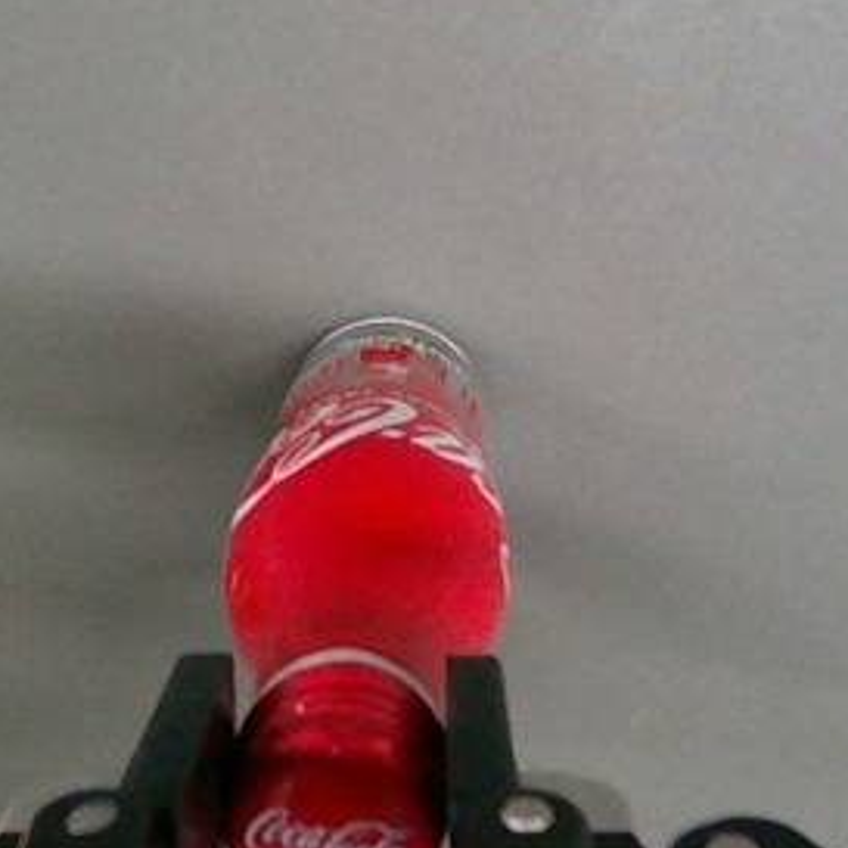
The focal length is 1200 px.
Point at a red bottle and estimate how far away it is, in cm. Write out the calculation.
Pixel: (371, 526)
Edge pixels: (231, 621), (498, 621)
Apparent size = 498 − 231 = 267 px
True size ≈ 4.0 cm
Distance from the camera = focal length × true size ÷ apparent size = 1200 × 4.0 ÷ 267 = 18.0 cm
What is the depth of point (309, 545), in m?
0.181
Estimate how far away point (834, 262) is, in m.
0.303
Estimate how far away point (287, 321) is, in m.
0.306
